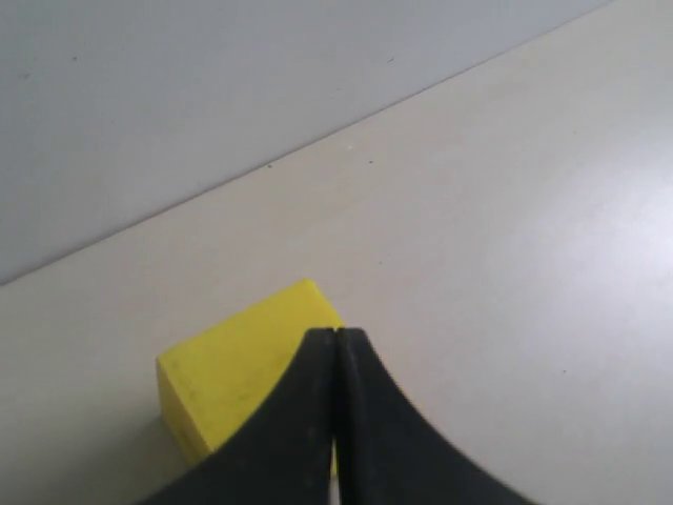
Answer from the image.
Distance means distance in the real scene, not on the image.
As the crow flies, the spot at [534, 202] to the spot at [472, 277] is 8 cm.
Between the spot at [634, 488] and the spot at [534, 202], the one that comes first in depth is the spot at [634, 488].
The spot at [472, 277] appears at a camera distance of 29 cm.
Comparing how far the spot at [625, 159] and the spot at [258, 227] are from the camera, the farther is the spot at [625, 159].
